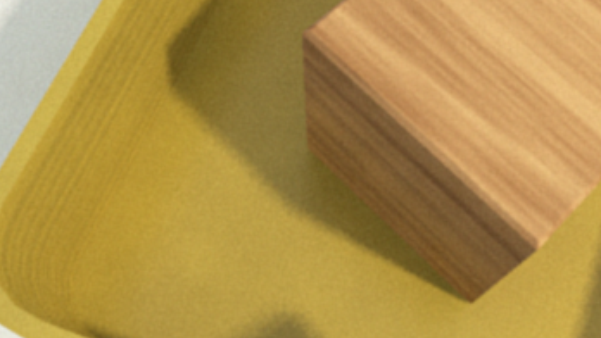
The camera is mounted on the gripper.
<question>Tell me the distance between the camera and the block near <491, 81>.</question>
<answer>11.6 centimeters</answer>
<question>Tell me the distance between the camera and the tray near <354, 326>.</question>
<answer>15.5 centimeters</answer>
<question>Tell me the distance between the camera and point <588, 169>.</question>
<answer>11.0 centimeters</answer>
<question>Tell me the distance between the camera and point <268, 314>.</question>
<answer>15.7 centimeters</answer>
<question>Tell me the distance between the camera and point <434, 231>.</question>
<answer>13.9 centimeters</answer>
